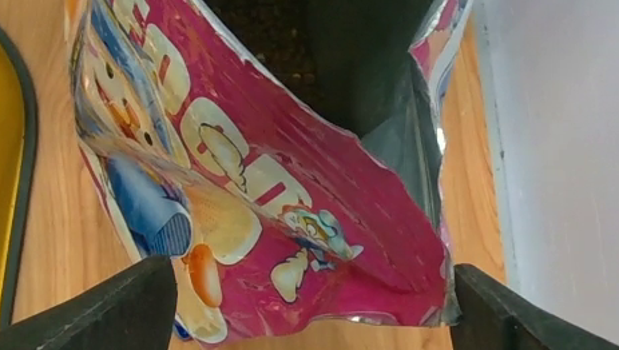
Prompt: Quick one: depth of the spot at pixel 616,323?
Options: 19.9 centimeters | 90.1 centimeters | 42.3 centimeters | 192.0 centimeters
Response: 42.3 centimeters

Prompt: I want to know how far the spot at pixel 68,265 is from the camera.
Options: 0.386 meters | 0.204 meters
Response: 0.386 meters

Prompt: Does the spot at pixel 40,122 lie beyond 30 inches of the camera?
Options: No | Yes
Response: No

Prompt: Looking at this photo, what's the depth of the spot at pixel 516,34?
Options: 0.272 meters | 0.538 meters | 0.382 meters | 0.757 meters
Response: 0.538 meters

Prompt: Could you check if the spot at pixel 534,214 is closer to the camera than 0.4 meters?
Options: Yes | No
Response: No

